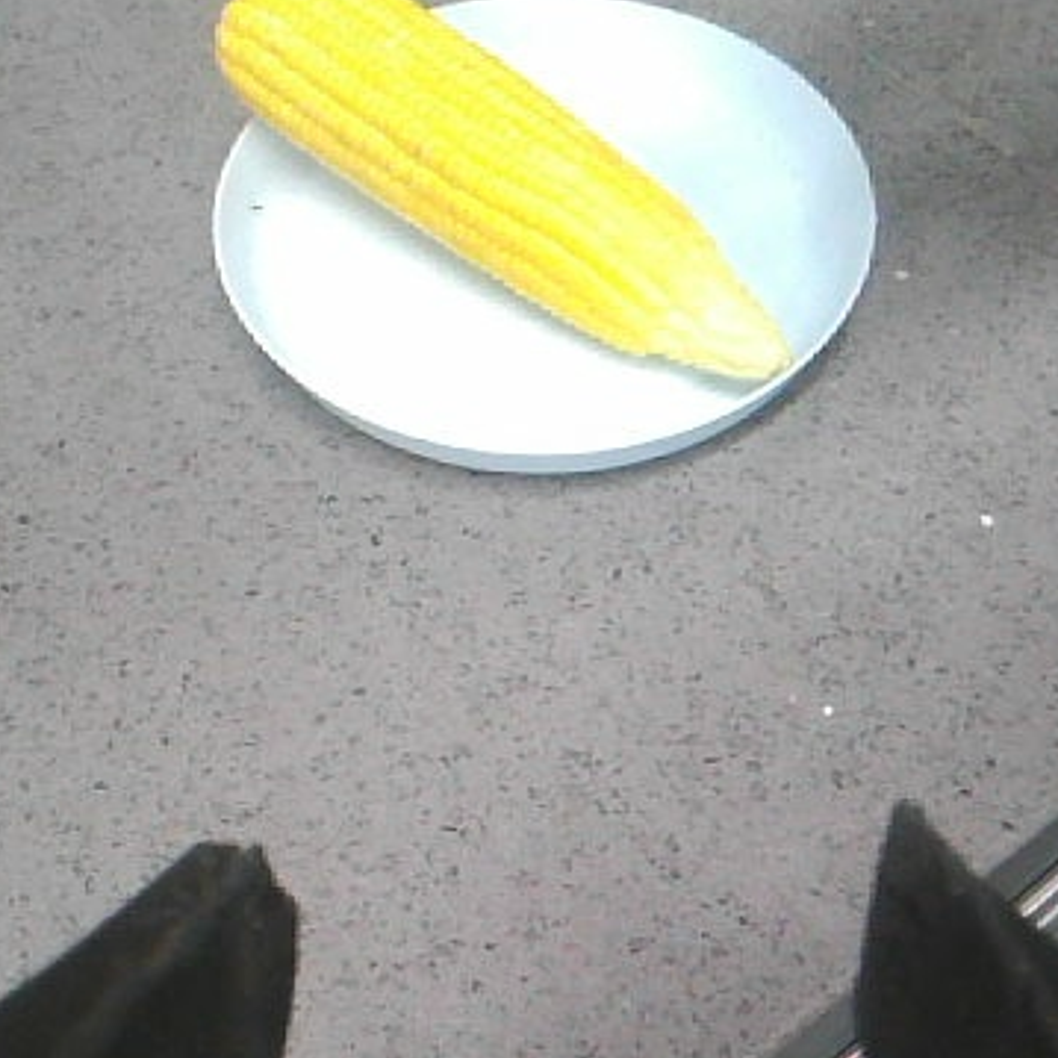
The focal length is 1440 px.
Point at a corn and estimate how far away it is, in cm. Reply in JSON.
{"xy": [343, 63], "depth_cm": 38.0}
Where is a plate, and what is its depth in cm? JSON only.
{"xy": [387, 328], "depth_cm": 39.7}
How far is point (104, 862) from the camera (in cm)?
31.8
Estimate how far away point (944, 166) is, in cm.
44.0
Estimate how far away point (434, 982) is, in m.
0.302
